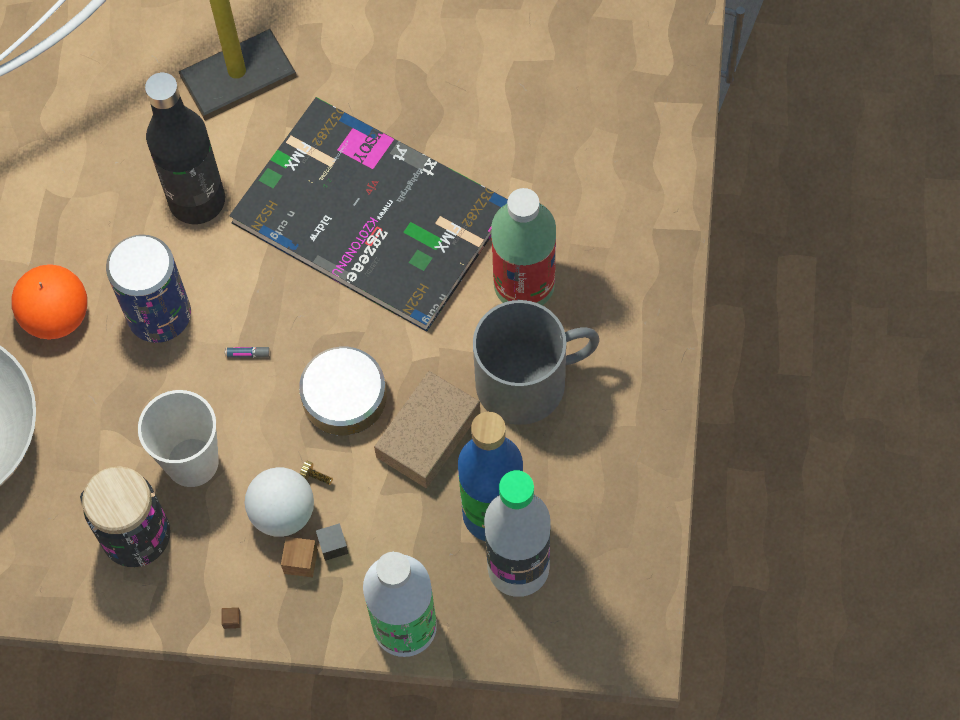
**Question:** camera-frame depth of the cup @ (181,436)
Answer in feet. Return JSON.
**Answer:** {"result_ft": 6.9}

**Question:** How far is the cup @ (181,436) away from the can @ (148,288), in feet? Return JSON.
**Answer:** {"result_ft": 0.5}

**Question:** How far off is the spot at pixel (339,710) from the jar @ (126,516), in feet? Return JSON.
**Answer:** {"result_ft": 2.8}

